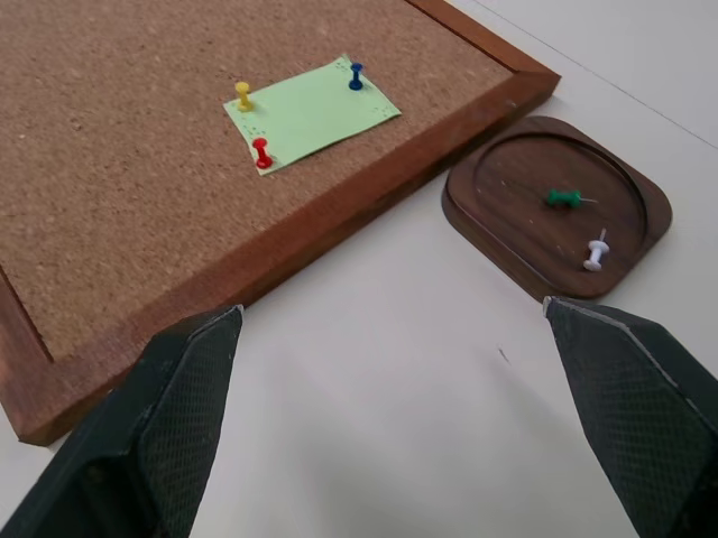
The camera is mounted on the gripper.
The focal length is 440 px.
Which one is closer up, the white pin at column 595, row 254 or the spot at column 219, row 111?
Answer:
the white pin at column 595, row 254
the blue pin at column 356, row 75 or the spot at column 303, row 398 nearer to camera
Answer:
the spot at column 303, row 398
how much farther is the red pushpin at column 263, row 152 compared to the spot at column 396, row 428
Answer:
0.040 metres
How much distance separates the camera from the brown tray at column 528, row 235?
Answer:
0.197 metres
